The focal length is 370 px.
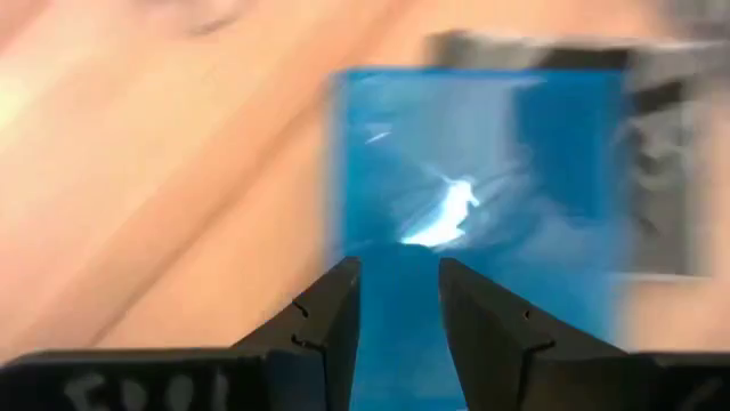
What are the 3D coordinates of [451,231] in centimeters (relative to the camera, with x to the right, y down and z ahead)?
(4.3, 1.1, 19.0)

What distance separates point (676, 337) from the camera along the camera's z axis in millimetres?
194

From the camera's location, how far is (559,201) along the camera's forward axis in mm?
193

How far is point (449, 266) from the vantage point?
9.9 cm

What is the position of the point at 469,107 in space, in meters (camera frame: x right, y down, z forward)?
(0.054, -0.054, 0.195)

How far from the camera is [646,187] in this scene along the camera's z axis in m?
0.198

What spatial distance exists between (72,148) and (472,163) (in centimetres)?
21.1

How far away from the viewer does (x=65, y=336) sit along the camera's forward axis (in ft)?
0.616

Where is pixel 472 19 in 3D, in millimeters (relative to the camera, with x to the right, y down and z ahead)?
(57, -104, 201)

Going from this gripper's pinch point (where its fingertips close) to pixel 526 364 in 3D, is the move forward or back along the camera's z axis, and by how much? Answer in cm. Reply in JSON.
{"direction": "back", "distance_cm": 5.1}

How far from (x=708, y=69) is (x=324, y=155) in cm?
21.8

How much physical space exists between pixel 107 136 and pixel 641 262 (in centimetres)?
29.2

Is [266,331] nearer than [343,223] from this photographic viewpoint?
Yes

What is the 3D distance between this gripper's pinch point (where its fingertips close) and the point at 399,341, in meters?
0.086

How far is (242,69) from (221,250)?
97 millimetres

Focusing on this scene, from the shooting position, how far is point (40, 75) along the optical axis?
0.635 ft

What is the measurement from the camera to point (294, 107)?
7.73 inches

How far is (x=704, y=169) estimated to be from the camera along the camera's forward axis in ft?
0.655

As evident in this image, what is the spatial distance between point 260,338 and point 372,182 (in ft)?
0.445

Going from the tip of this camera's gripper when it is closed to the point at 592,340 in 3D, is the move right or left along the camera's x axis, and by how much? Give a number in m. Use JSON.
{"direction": "right", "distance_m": 0.028}

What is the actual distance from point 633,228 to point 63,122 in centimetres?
30.9

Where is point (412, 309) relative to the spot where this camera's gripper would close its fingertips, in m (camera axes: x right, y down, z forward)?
(0.012, 0.031, 0.075)

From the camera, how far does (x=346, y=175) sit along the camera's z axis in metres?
0.191

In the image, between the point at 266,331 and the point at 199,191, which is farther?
the point at 199,191

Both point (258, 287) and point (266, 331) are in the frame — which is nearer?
point (266, 331)
